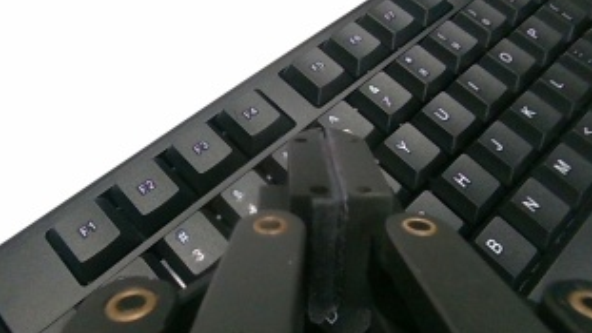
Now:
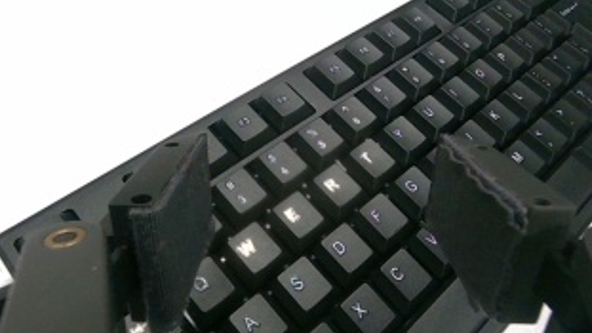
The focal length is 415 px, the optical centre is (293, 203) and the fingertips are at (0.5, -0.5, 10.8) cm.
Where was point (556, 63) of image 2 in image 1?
out of view
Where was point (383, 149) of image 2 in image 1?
[384, 169]
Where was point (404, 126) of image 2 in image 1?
[411, 136]
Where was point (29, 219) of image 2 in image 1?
out of view
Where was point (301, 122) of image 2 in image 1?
[277, 141]
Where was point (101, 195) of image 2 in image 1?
[19, 259]
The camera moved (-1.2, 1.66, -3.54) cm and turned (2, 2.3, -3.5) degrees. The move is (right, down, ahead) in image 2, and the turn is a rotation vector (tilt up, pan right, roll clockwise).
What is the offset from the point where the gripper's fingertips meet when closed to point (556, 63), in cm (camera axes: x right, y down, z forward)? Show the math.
Match in image 1: out of view, so can't triangulate
Estimated depth ≈ 19.4 cm
Right of the camera ≈ 12.5 cm
Down from the camera ≈ -6.6 cm
Offset = (right, down, depth) − fingertips = (12.5, -6.6, 19.4) − (0.5, -0.5, 10.8) = (12.0, -6.1, 8.6) cm
Between the fingers? no
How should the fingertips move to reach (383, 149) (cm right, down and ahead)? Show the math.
Match in image 1: (384, 169)
Lens distortion: small
Without the rotation = (384, 169) rotated by (-2, -2.3, 3.5) degrees = (368, 189)
Disparity in y = 189 − 149 = 40 px
Pixels from centre = 189 − 203 = -14 px
Depth = (focal length × move down − pixels from centre × move ahead) / disparity = (415 × 1.66 − (-14) × (-3.54)) / 40 = (688.9 − 49.56) / 40 = 639.34 / 40 = 16.0 cm
Right of the camera = (x − centre x) × depth / focal length = (383 − 293) × 16.0 / 415 = 3.5 cm
Down from the camera = (y − centre y) × depth / focal length = (149 − 203) × 16.0 / 415 = -2.1 cm
Offset = (right, down, depth) − fingertips = (3.5, -2.1, 16.0) − (0.5, -0.5, 10.8) = (3.0, -1.6, 5.2) cm
Between the fingers? no
